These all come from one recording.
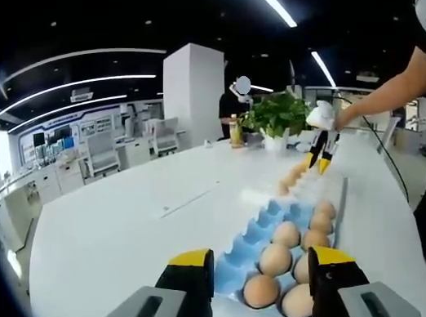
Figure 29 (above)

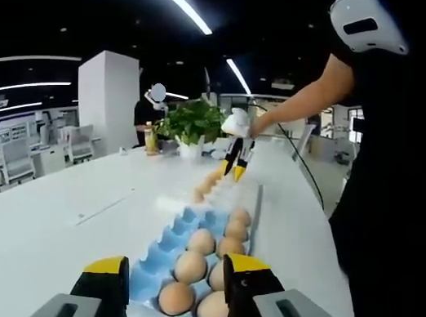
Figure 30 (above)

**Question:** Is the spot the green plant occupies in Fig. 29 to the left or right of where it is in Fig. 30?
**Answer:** right

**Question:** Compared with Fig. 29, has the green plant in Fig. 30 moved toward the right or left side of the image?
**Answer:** left

